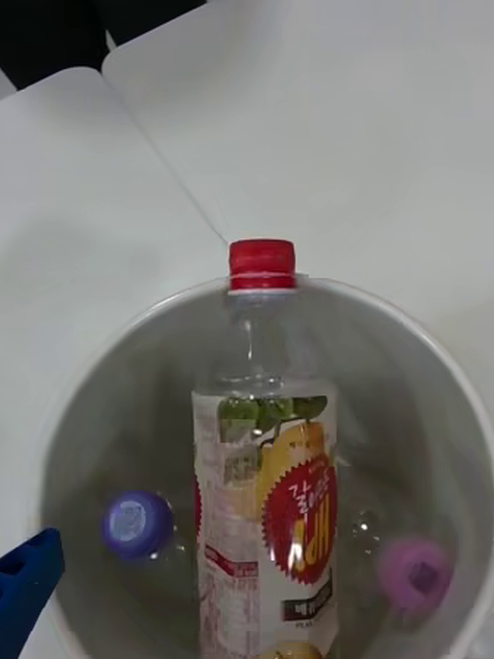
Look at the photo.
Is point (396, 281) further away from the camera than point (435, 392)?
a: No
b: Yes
b: Yes
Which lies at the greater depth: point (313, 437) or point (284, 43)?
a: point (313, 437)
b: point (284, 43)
b: point (284, 43)
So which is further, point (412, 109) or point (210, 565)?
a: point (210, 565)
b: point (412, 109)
b: point (412, 109)
